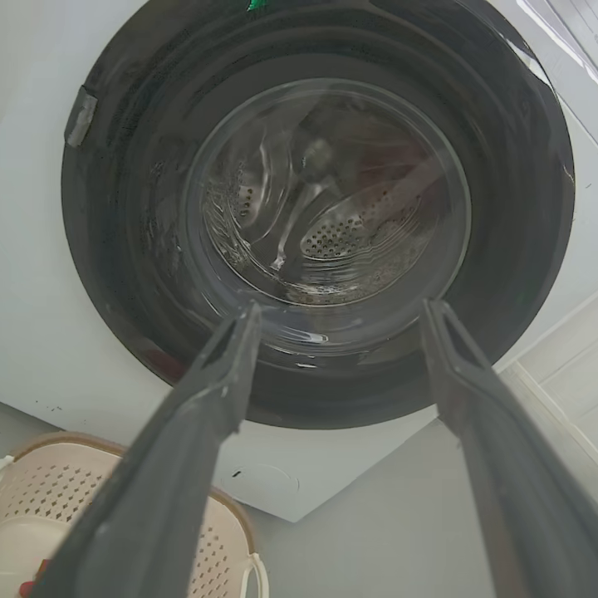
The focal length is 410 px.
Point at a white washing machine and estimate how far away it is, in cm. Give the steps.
Position in the image: (471, 208)
Endpoints: (26, 77), (580, 304)
Apparent span = √((580 - 26)² + (304 - 77)²) = 599 px
Real span ≈ 63.1 cm
Depth = focal length · real span / apparent span = 410 · 63.1 / 599 = 43.2 cm
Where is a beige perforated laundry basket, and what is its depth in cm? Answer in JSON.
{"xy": [21, 505], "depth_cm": 46.3}
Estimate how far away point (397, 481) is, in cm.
105.2
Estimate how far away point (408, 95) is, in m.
0.374
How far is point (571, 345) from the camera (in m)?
1.912
